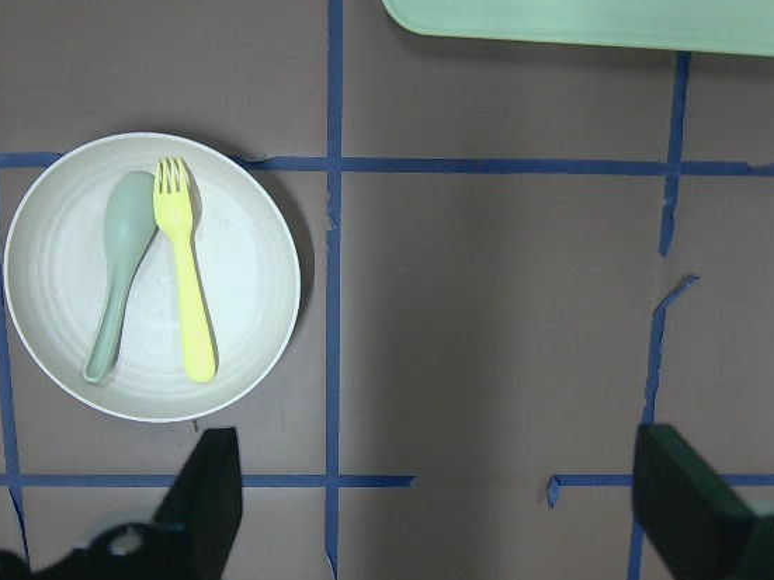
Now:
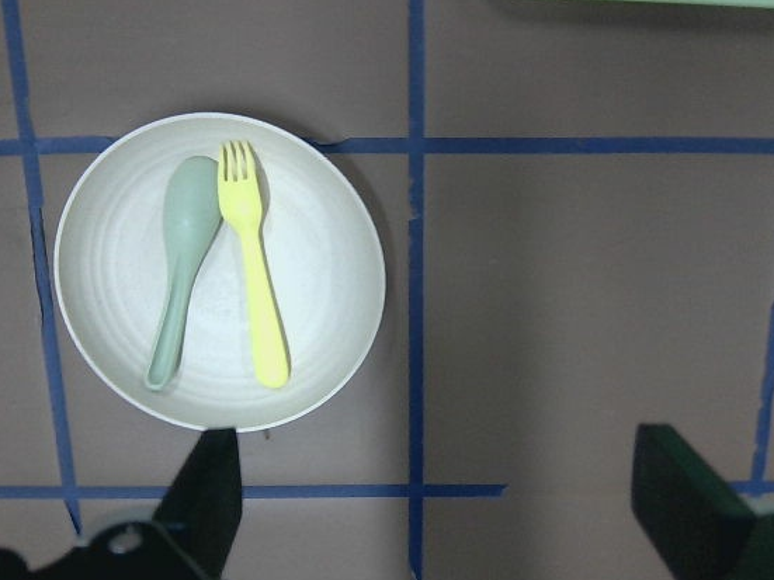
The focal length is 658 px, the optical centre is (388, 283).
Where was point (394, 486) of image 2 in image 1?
[311, 476]
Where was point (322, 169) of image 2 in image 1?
[246, 184]
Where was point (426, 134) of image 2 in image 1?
[343, 154]
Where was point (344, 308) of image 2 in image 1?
[268, 310]
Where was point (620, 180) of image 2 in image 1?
[514, 198]
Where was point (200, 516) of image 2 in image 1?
on the gripper
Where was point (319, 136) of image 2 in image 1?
[247, 155]
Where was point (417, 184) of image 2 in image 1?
[334, 199]
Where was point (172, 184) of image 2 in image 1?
[112, 195]
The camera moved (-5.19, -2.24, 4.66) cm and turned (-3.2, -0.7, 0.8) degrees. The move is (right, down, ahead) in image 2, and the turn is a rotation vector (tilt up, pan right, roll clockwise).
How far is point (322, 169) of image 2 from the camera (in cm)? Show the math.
Same point in image 1: (246, 184)
Lens distortion: small
Corrected for the turn = (246, 184) rotated by (3.2, 0.7, -0.8) degrees = (251, 148)
Parallax in x = 251 - 322 = -71 px
Pixels from centre = 251 - 388 = -137 px
Depth = (focal length × move right - pixels from centre × move ahead) / parallax = (658 × (-5.19) - (-137) × 4.66) / (-71) = (-3415.02 - (-638.42)) / (-71) = -2776.6 / (-71) = 39.1 cm
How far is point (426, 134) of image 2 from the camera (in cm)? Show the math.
Same point in image 1: (343, 154)
Lens distortion: small
Corrected for the turn = (343, 154) rotated by (3.2, 0.7, -0.8) degrees = (348, 116)
Parallax in x = 348 - 426 = -78 px
Pixels from centre = 348 - 388 = -40 px
Depth = (focal length × move right - pixels from centre × move ahead) / parallax = (658 × (-5.19) - (-40) × 4.66) / (-78) = (-3415.02 - (-186.4)) / (-78) = -3228.62 / (-78) = 41.4 cm
